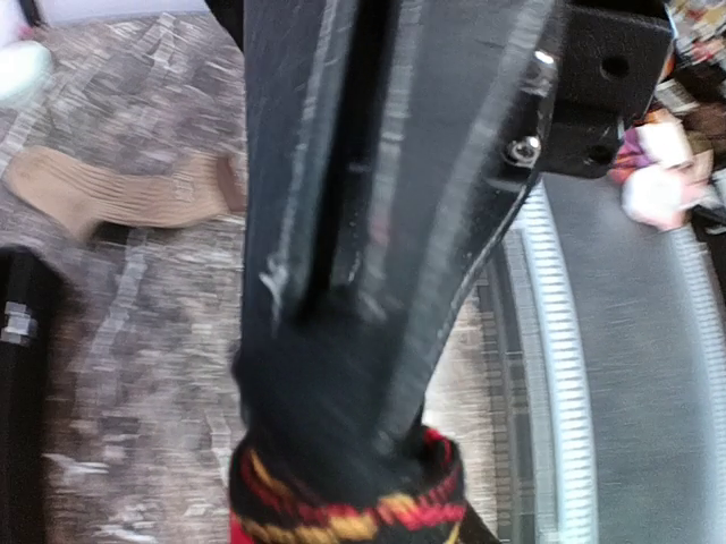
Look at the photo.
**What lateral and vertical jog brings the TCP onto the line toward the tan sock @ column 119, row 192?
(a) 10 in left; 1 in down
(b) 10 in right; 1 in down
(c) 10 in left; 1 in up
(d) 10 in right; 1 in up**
(c) 10 in left; 1 in up

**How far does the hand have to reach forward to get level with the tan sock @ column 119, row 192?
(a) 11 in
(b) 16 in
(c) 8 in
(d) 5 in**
(a) 11 in

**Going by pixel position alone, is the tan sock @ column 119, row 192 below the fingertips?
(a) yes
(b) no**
(b) no

